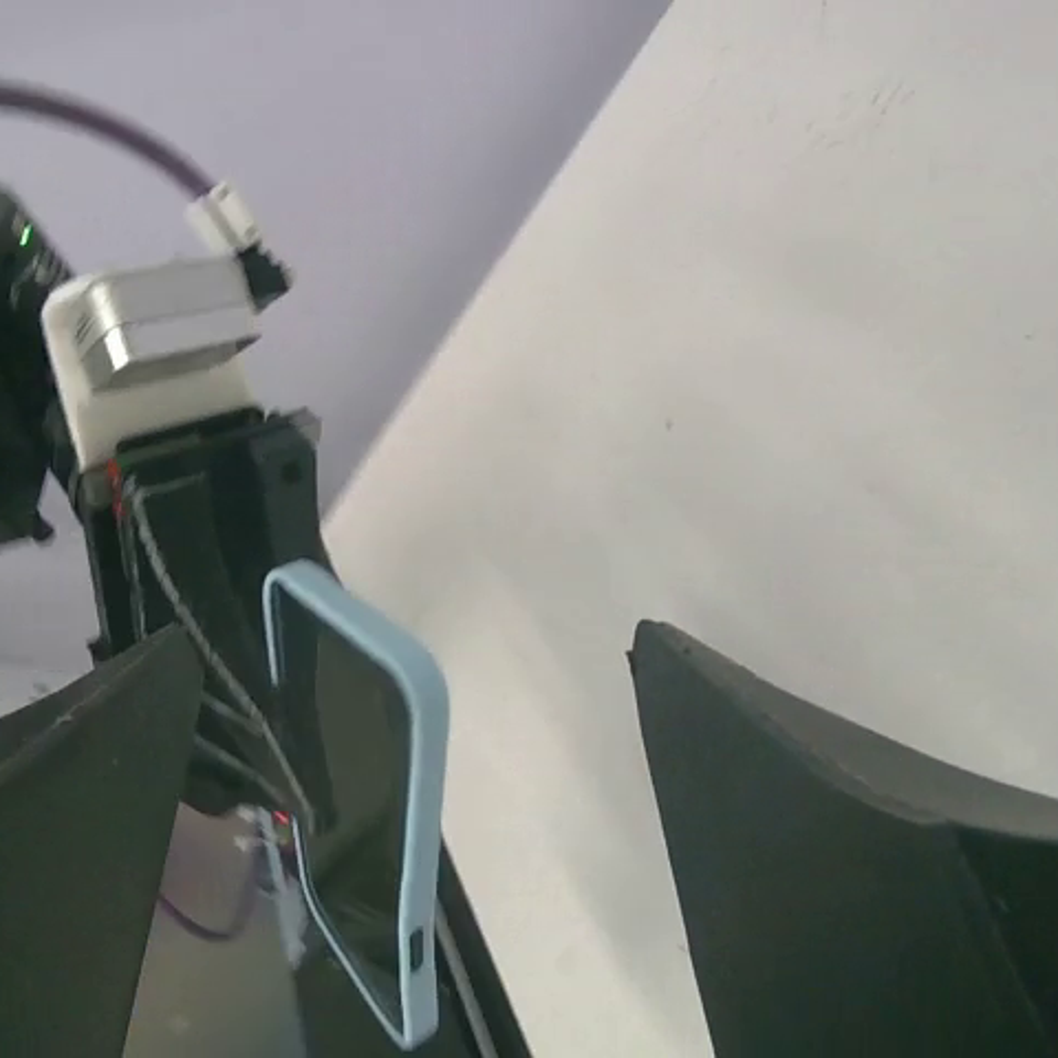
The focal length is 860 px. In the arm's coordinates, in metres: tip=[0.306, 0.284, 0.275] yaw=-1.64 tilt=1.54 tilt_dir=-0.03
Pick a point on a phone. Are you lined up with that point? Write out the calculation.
Phone: pixel (373, 924)
Spot straight below the gripper: (1020, 890)
Offset right in the picture ≈ -0.121 m
Offset up in the picture ≈ -0.014 m
Picture right, in the arm's axes = (cos(yaw), sin(yaw)) = (cos(-1.64), sin(-1.64)) = (-0.069, -0.998)
Picture up, in the arm's axes = (-sin(yaw), cos(yaw)) = (0.998, -0.069)
Move = offset right × picture right + offset up × picture up = -0.121 × (-0.069, -0.998) + (-0.014) × (0.998, -0.069) = (-0.006, 0.122) m
New position = tip + move = (0.306, 0.284) + (-0.006, 0.122) = (0.300, 0.406) m
Distance to move = √((-0.006)² + 0.122²) = 0.122 m
Lined up (within 0.02 m)? 0.122 ≥ 0.02, so no
